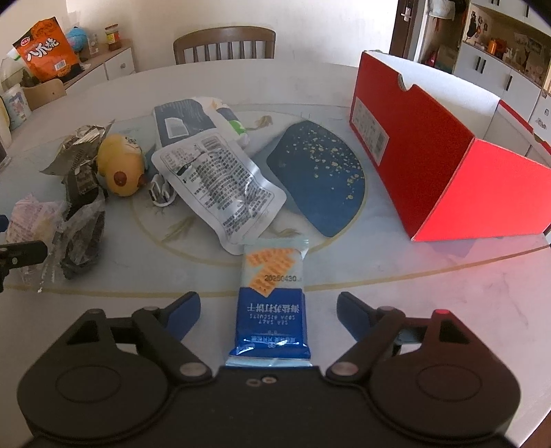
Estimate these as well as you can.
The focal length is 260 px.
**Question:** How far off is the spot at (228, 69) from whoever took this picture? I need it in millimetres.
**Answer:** around 458 mm

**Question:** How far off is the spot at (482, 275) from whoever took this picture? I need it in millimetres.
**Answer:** around 177 mm

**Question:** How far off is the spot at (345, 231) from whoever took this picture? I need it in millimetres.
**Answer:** around 203 mm

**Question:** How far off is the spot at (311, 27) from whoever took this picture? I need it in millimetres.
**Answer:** around 881 mm

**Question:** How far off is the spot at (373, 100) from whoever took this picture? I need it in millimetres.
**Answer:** around 235 mm

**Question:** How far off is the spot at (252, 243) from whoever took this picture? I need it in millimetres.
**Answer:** around 187 mm

